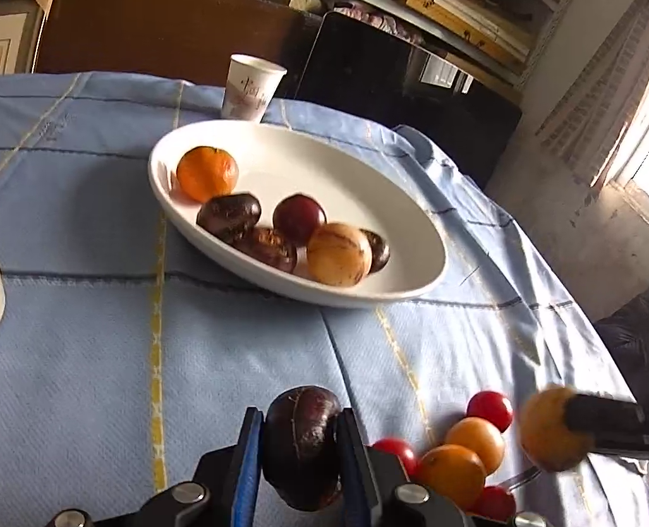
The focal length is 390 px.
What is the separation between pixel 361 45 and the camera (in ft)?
3.776

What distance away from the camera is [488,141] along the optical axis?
1524 millimetres

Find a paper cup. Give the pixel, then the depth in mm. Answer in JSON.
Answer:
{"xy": [254, 89], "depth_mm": 438}

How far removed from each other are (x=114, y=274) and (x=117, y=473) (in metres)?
0.122

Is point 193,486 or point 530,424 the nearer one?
point 193,486

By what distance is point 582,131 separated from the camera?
124.0 cm

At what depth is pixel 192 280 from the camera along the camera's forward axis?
23.0cm

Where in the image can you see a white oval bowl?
(399,288)

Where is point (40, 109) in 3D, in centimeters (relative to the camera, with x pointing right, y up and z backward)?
(-32.1, 19.8, -34.0)

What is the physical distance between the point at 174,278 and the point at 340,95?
1.178 meters

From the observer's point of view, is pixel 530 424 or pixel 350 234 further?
pixel 350 234

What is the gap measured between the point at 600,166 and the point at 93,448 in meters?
1.588

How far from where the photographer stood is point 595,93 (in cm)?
118.0

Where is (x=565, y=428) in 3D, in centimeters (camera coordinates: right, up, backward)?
(11.1, -6.9, -13.9)

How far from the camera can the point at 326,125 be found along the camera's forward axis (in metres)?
0.586

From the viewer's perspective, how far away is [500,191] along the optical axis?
65.04 inches

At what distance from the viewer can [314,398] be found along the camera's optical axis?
0.120 meters

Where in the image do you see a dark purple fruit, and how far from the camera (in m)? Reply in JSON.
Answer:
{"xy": [303, 446], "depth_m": 0.104}

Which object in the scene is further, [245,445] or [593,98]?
[593,98]

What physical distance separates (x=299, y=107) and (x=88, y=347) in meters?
0.517
